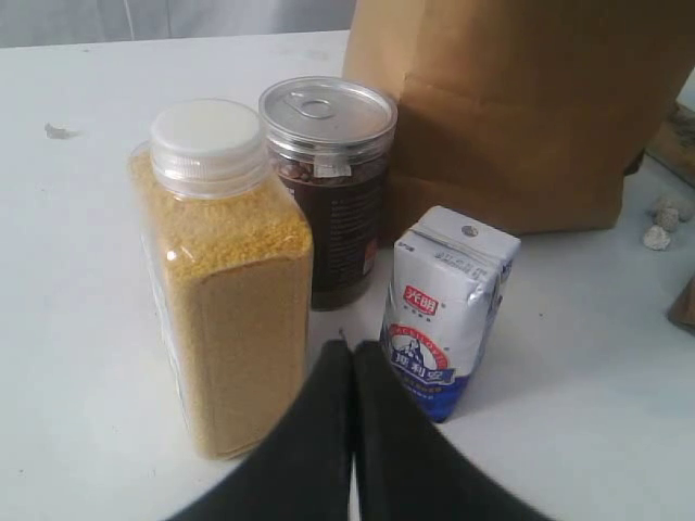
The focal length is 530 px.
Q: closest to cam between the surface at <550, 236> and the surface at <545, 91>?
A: The surface at <545, 91>.
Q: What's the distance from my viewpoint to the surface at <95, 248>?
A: 357mm.
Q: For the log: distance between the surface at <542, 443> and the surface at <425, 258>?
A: 126mm.
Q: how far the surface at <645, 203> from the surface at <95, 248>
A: 445mm.
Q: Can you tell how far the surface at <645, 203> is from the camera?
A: 471mm.
